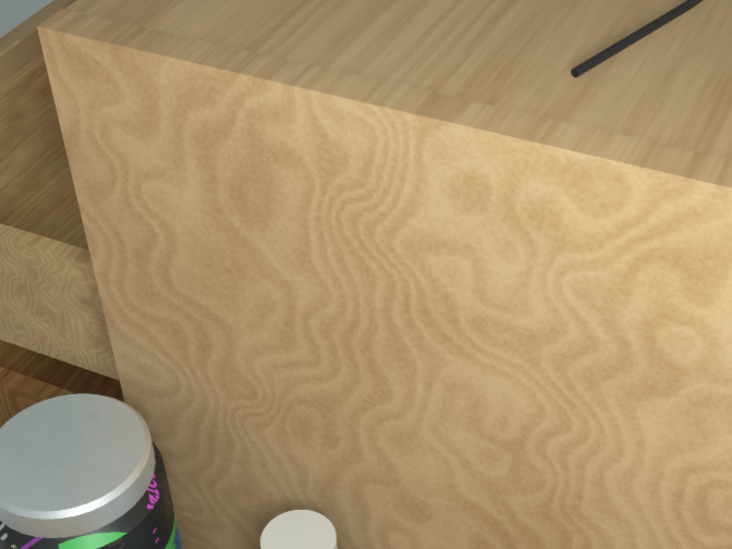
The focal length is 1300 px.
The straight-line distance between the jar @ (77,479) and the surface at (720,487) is 24 cm.
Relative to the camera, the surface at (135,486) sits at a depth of 50 cm.
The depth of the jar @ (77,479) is 50 cm.
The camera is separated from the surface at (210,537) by 60 cm.
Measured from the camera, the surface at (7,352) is 69 cm away.
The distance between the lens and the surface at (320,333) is 48 cm.
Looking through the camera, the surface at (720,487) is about 43 cm away.
